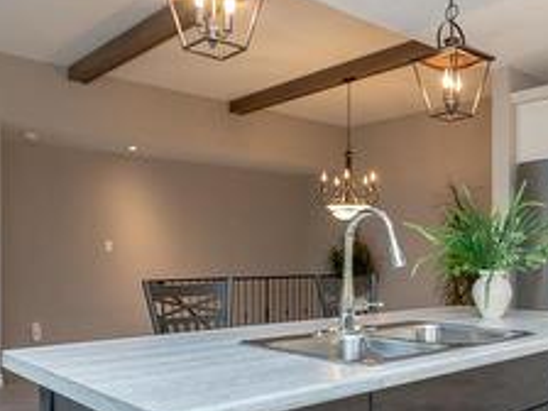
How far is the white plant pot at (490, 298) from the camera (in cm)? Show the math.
Opposite edges: (492, 270), (492, 321)
Physical size ≈ 21.1 cm
Apparent size = 321 − 270 = 51 px
Focal length ≈ 600 px
Distance = focal length × physical size / apparent size = 600 × 21.1 / 51 = 248.2 cm
